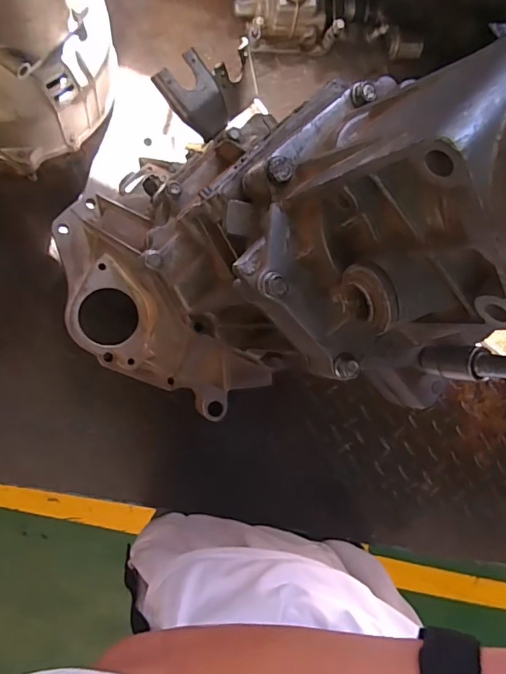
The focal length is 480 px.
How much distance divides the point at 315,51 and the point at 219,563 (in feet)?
2.250

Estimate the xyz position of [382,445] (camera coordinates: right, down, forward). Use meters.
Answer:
(0.196, 0.164, 0.731)

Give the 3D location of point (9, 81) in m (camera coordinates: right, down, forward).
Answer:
(-0.257, -0.270, 0.508)

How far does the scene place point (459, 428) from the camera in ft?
2.470

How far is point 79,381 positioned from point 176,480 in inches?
7.65

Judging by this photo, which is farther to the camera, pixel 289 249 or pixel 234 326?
pixel 234 326

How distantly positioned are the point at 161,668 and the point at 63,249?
1.510ft

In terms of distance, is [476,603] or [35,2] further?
[476,603]

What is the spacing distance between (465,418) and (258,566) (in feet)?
1.463

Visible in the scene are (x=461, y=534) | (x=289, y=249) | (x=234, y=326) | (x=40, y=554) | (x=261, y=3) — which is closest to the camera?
(x=289, y=249)

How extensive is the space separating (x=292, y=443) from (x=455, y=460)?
260 mm

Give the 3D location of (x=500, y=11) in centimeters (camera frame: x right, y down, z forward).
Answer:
(31.5, -41.3, 61.2)

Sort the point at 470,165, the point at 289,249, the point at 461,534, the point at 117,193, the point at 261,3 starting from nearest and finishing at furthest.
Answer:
the point at 470,165
the point at 289,249
the point at 117,193
the point at 261,3
the point at 461,534

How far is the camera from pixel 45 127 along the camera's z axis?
56.8 cm

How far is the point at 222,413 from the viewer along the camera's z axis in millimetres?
647

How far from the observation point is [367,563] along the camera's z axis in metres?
0.652

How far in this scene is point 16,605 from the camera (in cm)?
141.4

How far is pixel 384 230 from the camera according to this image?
23.2 cm

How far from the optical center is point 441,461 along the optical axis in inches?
29.40

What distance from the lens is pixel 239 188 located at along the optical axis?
28.9 centimetres

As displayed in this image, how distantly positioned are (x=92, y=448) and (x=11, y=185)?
0.373m

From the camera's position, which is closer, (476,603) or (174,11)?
(174,11)

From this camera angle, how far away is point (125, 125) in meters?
0.650
